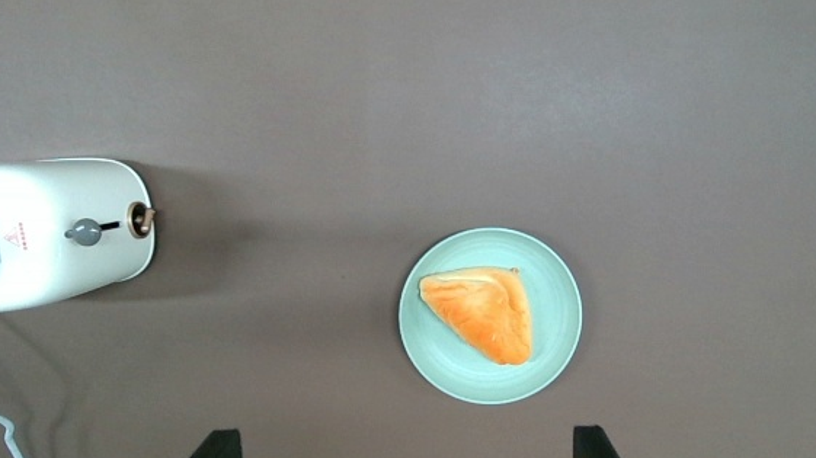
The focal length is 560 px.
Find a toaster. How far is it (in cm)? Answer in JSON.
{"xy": [64, 252], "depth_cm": 48.7}
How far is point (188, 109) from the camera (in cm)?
61.4
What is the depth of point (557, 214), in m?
0.62
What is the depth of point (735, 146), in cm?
61.1
